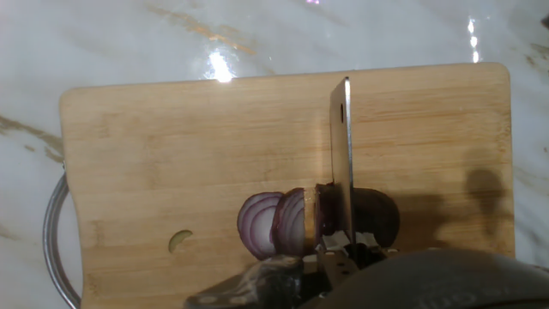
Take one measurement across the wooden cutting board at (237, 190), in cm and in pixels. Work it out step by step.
Physical span ≈ 33.0 cm
Endpoints: (75, 201), (510, 174)
Span in the image = sqrt((510 - 75)^2 + (201 - 174)^2) = 436 px
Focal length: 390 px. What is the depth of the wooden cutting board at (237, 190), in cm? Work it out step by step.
Distance from the camera = focal length * physical span / span in the image = 390 * 33.0 / 436 = 29.5 cm
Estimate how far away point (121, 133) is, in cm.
28.7
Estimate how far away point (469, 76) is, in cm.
29.4
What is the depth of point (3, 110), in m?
0.301
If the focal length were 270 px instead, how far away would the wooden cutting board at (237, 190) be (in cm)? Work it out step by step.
Distance from the camera = focal length * physical span / span in the image = 270 * 33.0 / 436 = 20.4 cm
